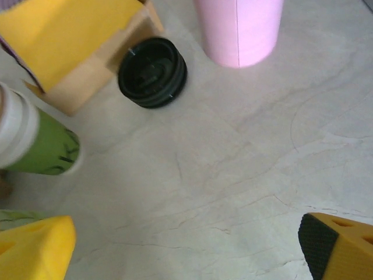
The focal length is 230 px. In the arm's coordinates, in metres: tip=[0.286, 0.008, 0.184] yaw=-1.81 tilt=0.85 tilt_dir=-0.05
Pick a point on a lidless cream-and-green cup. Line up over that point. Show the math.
Lidless cream-and-green cup: at (35, 143)
Spot straight below the gripper: (221, 229)
Offset right in the picture ≈ -0.182 m
Offset up in the picture ≈ 0.085 m
Picture right, in the arm's axes = (cos(yaw), sin(yaw)) = (cos(-1.81), sin(-1.81)) = (-0.237, -0.972)
Picture up, in the arm's axes = (-sin(yaw), cos(yaw)) = (0.972, -0.237)
Move = offset right · picture right + offset up · picture up = -0.182 · (-0.237, -0.972) + 0.085 · (0.972, -0.237) = (0.126, 0.157) m
Target = tip + move = (0.286, 0.008) + (0.126, 0.157) = (0.412, 0.165) m
Length of the move = √(0.126² + 0.157²) = 0.201 m
Lined up to begin with (within 0.02 m)? 0.201 ≥ 0.02, so no
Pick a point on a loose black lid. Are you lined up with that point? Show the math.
Loose black lid: at (153, 72)
Spot straight below the gripper: (221, 229)
Offset right in the picture ≈ -0.076 m
Offset up in the picture ≈ 0.197 m
Picture right, in the arm's axes = (cos(yaw), sin(yaw)) = (cos(-1.81), sin(-1.81)) = (-0.237, -0.972)
Picture up, in the arm's axes = (-sin(yaw), cos(yaw)) = (0.972, -0.237)
Move = offset right · picture right + offset up · picture up = -0.076 · (-0.237, -0.972) + 0.197 · (0.972, -0.237) = (0.209, 0.027) m
Target = tip + move = (0.286, 0.008) + (0.209, 0.027) = (0.495, 0.035) m
Length of the move = √(0.209² + 0.027²) = 0.211 m
Lined up (within 0.02 m)? 0.211 ≥ 0.02, so no
